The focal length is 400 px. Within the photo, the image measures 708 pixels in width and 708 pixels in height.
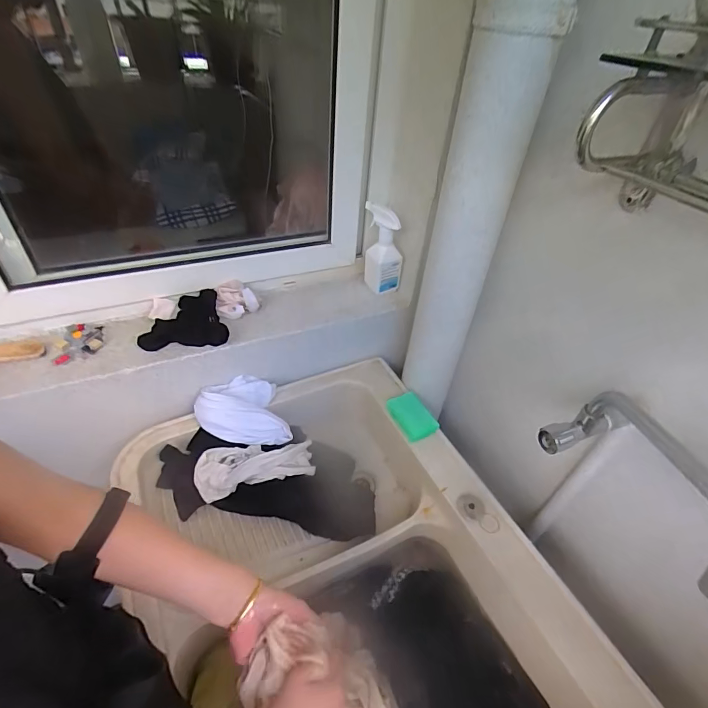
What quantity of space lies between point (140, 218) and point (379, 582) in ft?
5.453

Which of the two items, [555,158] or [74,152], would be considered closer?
[555,158]

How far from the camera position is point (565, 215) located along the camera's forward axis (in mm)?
606

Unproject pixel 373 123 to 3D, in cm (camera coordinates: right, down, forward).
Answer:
(4.3, -49.7, 87.4)

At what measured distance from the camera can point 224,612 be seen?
0.425 m

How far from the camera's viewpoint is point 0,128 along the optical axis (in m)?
0.880

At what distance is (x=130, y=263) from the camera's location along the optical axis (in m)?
0.752

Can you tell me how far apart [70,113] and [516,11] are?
101.0cm

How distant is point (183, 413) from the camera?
0.807 metres

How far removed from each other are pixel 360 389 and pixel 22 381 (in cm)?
61.6

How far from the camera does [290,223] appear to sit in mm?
1156

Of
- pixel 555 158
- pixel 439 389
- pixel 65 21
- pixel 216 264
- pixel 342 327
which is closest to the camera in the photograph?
pixel 555 158

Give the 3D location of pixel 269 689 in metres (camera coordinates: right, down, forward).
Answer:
(-0.088, 0.349, 0.421)

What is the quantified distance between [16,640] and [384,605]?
1.989 feet

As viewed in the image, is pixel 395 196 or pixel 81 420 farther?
pixel 395 196

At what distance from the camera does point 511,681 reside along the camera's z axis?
0.613 meters

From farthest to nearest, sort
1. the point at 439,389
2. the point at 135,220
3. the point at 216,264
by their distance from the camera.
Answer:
the point at 135,220
the point at 439,389
the point at 216,264

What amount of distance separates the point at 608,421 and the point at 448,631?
1.450ft

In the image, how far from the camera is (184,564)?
42.2cm

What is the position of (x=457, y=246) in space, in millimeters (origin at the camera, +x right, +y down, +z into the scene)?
(171, -178, 670)

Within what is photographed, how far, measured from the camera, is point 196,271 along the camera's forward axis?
78.0 centimetres

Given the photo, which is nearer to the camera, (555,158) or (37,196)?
(555,158)

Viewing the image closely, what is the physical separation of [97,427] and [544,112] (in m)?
0.909
